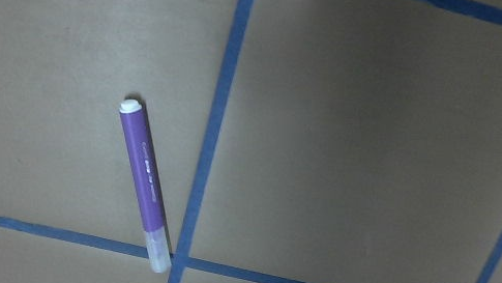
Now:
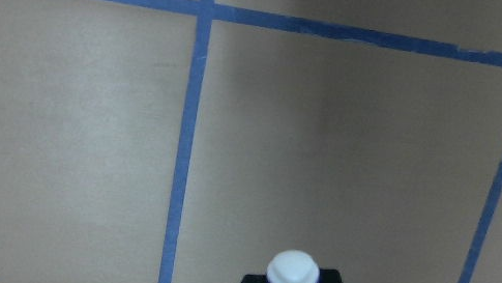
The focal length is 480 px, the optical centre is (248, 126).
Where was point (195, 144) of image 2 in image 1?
[231, 90]
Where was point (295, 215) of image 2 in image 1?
[325, 175]
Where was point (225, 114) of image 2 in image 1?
[265, 61]
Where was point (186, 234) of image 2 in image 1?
[212, 183]
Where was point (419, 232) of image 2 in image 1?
[451, 207]
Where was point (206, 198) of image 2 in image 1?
[236, 148]
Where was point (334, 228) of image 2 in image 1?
[364, 193]
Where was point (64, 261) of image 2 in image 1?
[86, 198]
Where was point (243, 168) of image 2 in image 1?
[278, 120]
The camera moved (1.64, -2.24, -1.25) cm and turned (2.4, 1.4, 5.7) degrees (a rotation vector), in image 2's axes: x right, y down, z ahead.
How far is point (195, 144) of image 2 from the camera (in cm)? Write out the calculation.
Match in image 1: (231, 90)
Lens distortion: small
Corrected for the turn = (231, 90) rotated by (-2.4, -1.4, -5.7) degrees = (217, 113)
Shift in y = 113 − 144 = -31 px
Pixels from centre = 113 − 126 = -13 px
Depth = (focal length × move down − pixels from centre × move ahead) / shift = (480 × (-2.24) − (-13) × (-1.25)) / (-31) = (-1075.2 − 16.25) / (-31) = -1091.45 / (-31) = 35.2 cm
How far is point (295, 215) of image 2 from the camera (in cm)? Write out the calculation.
Match in image 1: (325, 175)
Lens distortion: small
Corrected for the turn = (325, 175) rotated by (-2.4, -1.4, -5.7) degrees = (319, 188)
Shift in y = 188 − 215 = -27 px
Pixels from centre = 188 − 126 = 62 px
Depth = (focal length × move down − pixels from centre × move ahead) / shift = (480 × (-2.24) − 62 × (-1.25)) / (-27) = (-1075.2 − (-77.5)) / (-27) = -997.7 / (-27) = 37.0 cm
